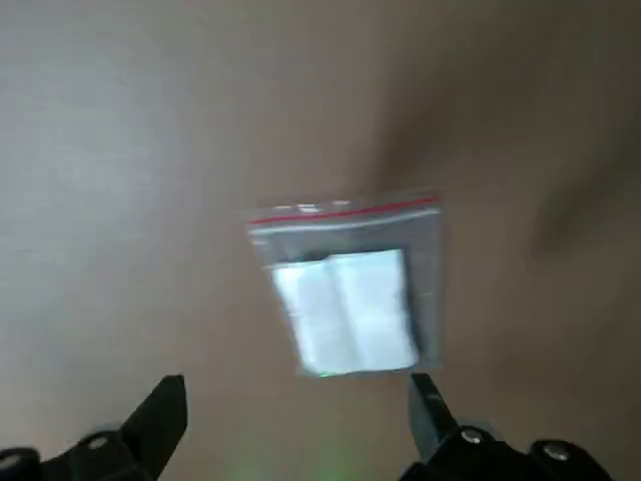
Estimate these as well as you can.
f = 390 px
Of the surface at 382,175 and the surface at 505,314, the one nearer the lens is the surface at 382,175.
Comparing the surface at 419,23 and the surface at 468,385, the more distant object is the surface at 468,385.
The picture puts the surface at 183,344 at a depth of 10.2 in.
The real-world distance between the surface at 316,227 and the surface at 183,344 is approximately 5.3 in.
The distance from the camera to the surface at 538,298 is 8.2 in.
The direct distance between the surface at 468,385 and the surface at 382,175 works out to 6.5 in.
